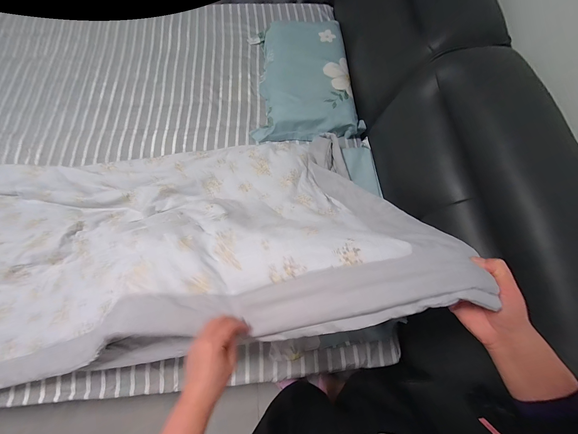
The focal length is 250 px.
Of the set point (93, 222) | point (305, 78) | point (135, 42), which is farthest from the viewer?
point (135, 42)

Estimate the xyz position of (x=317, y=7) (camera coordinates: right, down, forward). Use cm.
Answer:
(15.9, -116.8, 140.6)

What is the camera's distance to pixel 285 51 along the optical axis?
1.13 metres

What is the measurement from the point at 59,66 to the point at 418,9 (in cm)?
157.5

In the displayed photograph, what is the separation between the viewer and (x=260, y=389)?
3.942 feet

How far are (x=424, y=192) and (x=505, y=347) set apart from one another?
1.826 ft

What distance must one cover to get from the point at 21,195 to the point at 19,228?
138mm

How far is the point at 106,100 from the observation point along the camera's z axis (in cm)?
111.3

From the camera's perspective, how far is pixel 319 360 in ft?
2.58

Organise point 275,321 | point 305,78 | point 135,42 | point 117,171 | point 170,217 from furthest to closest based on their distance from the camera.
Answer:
point 135,42 → point 305,78 → point 117,171 → point 170,217 → point 275,321

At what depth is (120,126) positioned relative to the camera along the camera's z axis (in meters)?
1.07

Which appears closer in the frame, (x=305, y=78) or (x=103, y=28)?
(x=305, y=78)

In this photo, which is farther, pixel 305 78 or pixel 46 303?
pixel 305 78

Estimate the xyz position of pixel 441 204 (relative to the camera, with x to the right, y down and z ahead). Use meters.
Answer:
(0.450, -0.036, 0.743)

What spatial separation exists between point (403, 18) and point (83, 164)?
141.2 cm

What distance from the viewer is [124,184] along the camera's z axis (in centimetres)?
93.8

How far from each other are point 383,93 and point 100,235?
3.740ft

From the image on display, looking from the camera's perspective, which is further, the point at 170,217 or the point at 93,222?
the point at 93,222

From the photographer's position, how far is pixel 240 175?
3.141ft

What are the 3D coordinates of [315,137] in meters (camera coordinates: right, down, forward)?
(0.106, -0.322, 1.020)

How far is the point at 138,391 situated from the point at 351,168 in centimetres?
101.0

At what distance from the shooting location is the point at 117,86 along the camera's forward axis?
45.02 inches

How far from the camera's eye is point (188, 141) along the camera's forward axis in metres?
1.06
